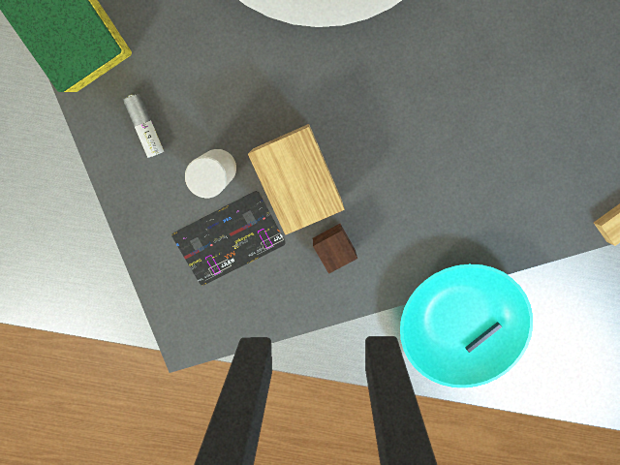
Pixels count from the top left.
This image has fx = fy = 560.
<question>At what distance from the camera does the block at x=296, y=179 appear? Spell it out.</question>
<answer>forty-four centimetres</answer>
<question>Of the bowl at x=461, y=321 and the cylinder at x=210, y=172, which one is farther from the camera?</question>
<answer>the bowl</answer>
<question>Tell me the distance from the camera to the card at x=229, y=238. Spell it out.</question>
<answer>forty-nine centimetres</answer>
